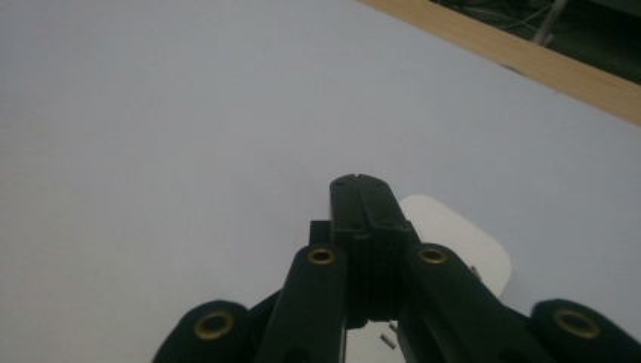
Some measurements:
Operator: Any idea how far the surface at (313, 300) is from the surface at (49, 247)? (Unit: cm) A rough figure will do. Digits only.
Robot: 21
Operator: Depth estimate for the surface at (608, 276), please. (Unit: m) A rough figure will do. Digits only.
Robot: 0.19
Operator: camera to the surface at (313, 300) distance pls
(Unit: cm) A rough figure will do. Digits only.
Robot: 6
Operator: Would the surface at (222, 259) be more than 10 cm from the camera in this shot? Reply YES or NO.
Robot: YES.
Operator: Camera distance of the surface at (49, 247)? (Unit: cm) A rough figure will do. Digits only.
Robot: 20
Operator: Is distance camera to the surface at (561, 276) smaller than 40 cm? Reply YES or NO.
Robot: YES.
